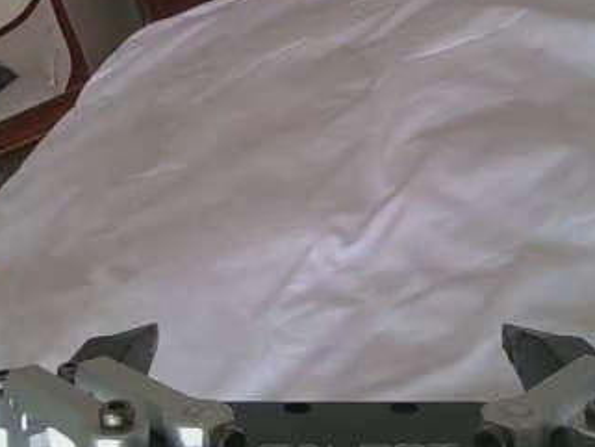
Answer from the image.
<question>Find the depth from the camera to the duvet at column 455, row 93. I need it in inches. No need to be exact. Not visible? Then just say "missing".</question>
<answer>Looks like 26 inches.</answer>
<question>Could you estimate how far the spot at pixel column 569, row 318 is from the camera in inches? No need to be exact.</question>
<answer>The depth is 16 inches.</answer>
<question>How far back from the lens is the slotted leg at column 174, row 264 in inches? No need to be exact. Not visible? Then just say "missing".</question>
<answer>missing</answer>
